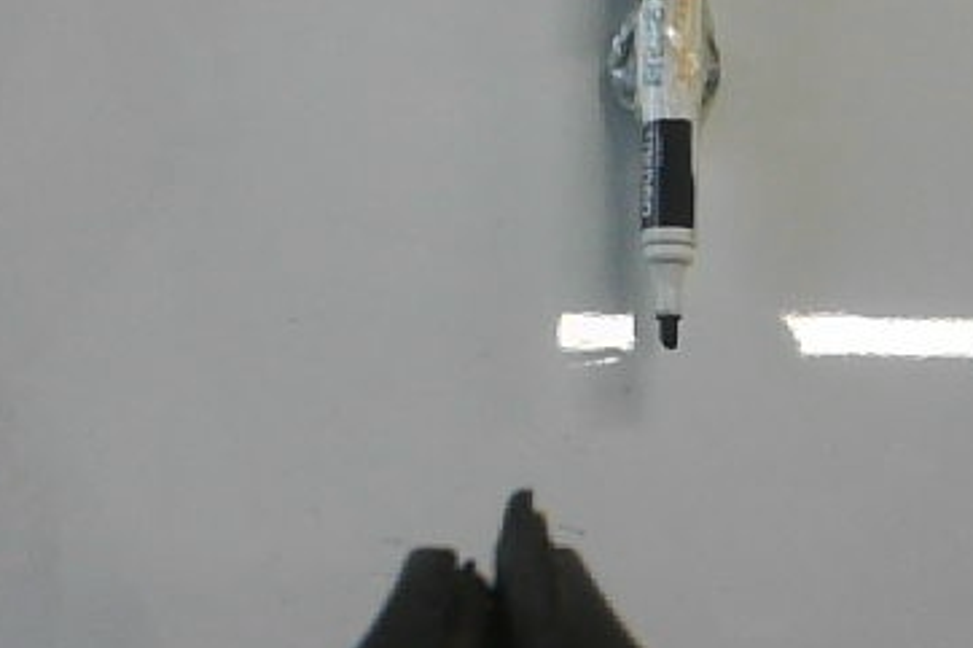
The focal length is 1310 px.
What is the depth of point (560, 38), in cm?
36.7
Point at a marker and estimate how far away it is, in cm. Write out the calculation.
Pixel: (662, 52)
Opposite edges: (616, 87), (713, 87)
Size in the image = 713 - 616 = 97 px
Real size ≈ 2.6 cm
Distance from the camera = focal length × real size / size in the image = 1310 × 2.6 / 97 = 35.1 cm
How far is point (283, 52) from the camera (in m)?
0.365
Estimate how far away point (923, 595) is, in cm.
35.6
